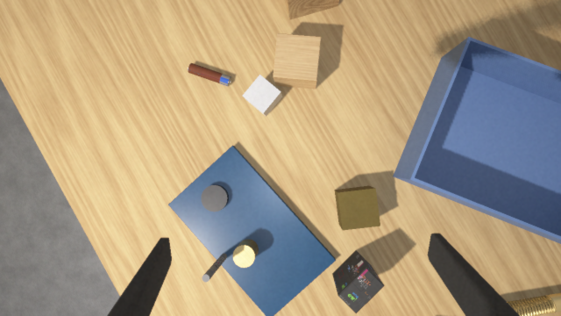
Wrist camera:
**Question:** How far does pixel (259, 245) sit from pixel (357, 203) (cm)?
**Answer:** 11

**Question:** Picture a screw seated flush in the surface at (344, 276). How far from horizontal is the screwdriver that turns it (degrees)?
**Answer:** 0

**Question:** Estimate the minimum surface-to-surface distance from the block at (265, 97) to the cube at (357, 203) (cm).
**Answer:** 10

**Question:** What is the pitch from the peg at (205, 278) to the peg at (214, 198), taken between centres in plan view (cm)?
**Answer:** 6

